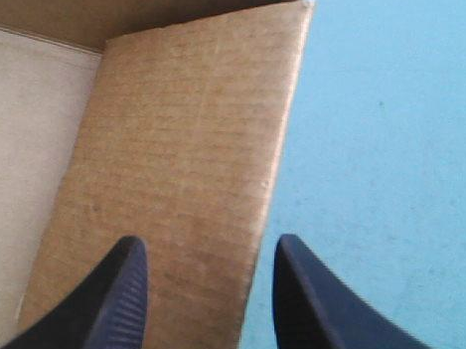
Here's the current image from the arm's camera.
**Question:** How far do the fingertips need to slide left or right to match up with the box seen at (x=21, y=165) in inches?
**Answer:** 3.3 inches to the left

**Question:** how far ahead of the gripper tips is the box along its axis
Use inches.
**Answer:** 4.1 inches

